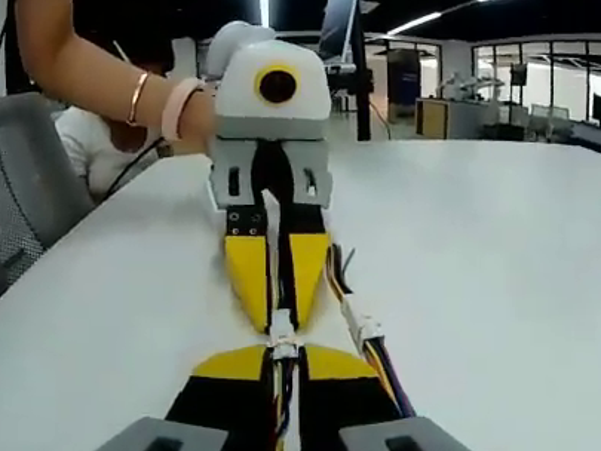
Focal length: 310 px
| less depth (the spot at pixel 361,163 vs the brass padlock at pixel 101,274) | can't see any brass padlock |
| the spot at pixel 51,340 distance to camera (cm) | 13 |
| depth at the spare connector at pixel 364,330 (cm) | 13 |
